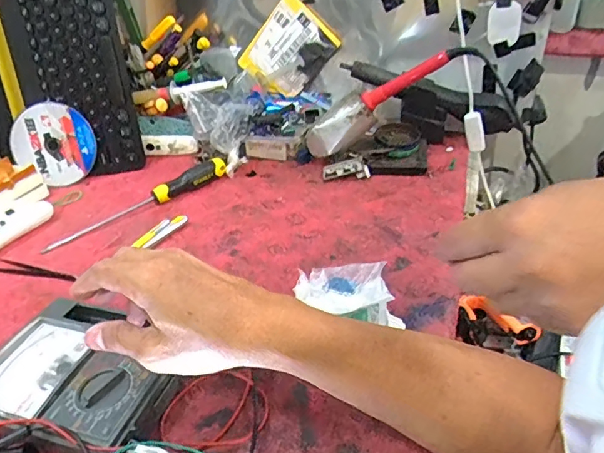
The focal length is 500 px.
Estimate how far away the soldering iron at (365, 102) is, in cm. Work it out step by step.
Edges: (316, 157), (462, 47)
True size parallel to the image plane ≈ 23.3 cm
Size in pixels = √((462 − 316)² + (157 − 47)²) = 183 px
Depth = focal length × true size ÷ size in pixels = 500 × 23.3 ÷ 183 = 63.7 cm
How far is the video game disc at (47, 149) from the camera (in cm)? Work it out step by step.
Edges: (9, 144), (97, 144)
True size parallel to the image plane ≈ 12.3 cm
Size in pixels = 97 − 9 = 88 px
Depth = focal length × true size ÷ size in pixels = 500 × 12.3 ÷ 88 = 69.9 cm
